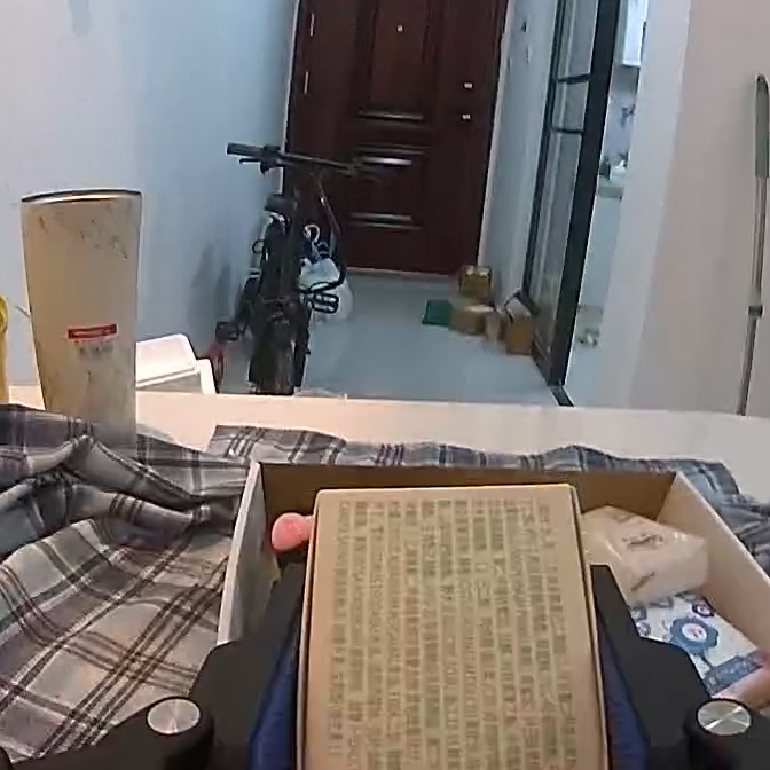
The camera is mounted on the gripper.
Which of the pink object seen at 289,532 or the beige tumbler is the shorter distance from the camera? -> The pink object sits closer.
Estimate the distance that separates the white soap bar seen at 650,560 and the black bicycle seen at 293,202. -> The distance is about 91.9 inches.
